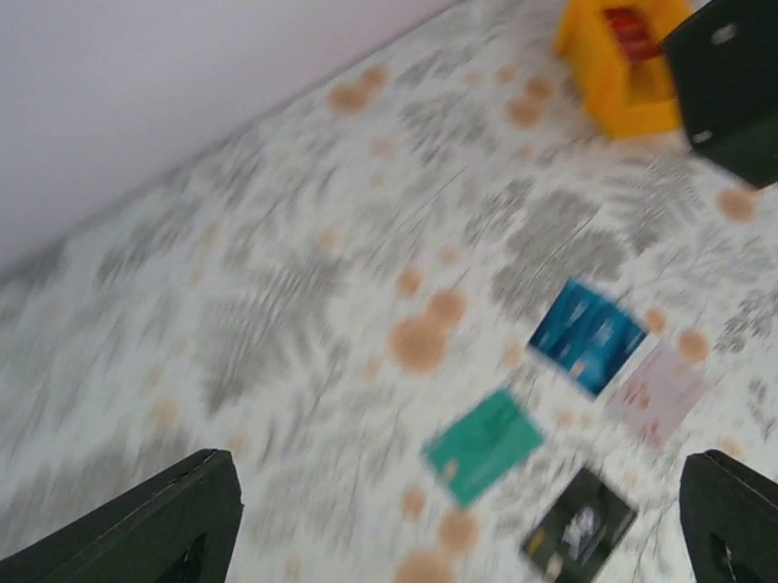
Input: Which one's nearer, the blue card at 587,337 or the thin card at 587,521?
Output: The thin card
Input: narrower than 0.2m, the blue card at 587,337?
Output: Yep
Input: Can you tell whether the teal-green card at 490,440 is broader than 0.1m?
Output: Nope
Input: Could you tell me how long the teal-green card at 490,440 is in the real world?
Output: 0.083m
